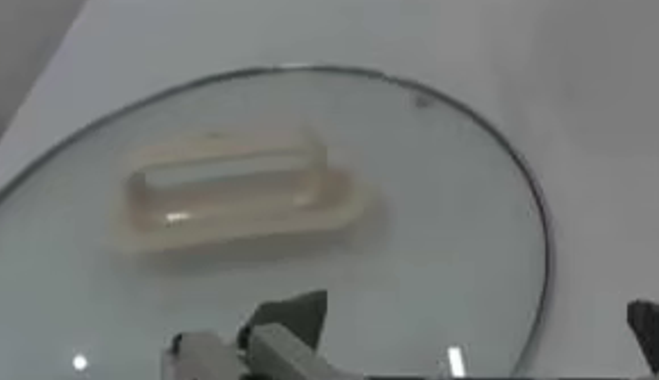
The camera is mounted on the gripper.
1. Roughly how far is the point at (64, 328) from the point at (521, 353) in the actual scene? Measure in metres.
0.196 metres
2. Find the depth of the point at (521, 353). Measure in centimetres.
I'd say 30.2 centimetres.
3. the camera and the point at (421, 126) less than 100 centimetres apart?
yes
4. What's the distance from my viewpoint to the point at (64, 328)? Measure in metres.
I'd estimate 0.346 metres.
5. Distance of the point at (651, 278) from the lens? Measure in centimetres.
32.1 centimetres, roughly.
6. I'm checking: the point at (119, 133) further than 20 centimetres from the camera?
yes
